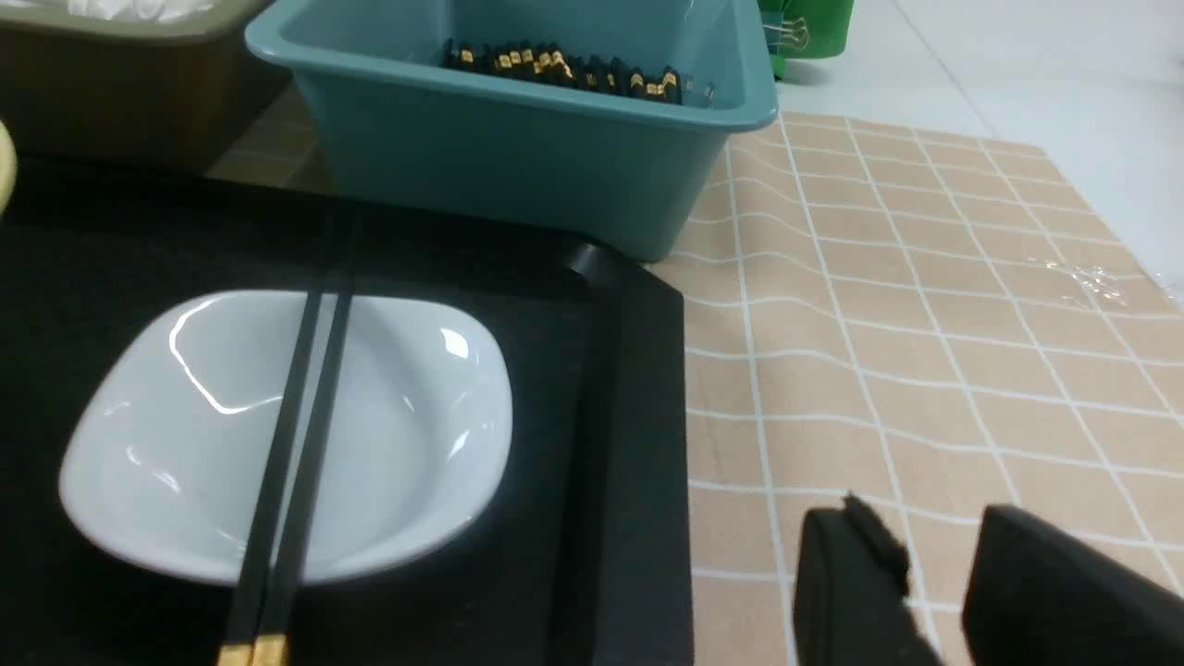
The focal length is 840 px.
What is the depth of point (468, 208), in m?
0.406
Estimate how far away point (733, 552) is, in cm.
28.6
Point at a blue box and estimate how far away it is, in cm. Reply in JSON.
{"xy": [519, 157], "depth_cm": 37.4}
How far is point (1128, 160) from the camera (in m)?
0.618
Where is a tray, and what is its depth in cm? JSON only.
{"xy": [628, 416], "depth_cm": 29.0}
